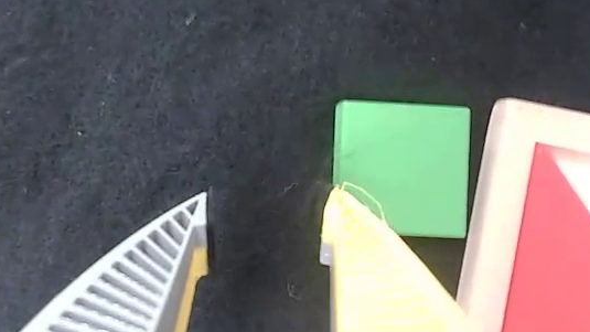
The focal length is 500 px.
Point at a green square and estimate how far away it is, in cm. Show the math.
Pixel: (404, 167)
Opposite edges: (332, 166), (467, 171)
Apparent size = √((467 - 332)² + (171 - 166)²) = 135 px
Physical size ≈ 3.5 cm
Depth = focal length · physical size / apparent size = 500 · 3.5 / 135 = 13.0 cm
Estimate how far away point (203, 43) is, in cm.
13.9
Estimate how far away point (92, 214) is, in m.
0.137
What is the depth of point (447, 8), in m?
0.141
